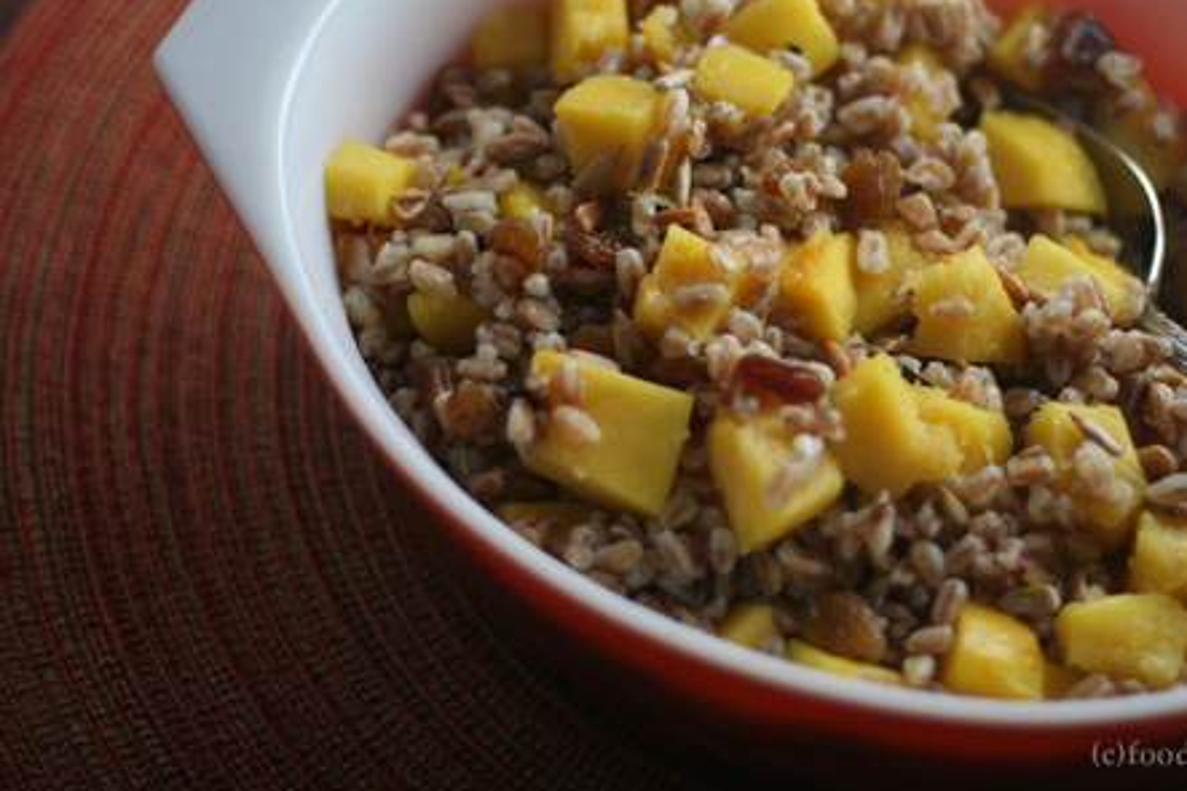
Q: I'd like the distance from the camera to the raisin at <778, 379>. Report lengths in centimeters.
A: It's roughly 27.1 cm from the lens.
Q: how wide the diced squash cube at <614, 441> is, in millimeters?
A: My estimate is 17 mm.
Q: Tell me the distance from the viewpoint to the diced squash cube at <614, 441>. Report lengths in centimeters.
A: Depth: 27.4 cm.
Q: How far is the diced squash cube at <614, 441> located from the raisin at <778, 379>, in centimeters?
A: That's roughly 2.3 cm.
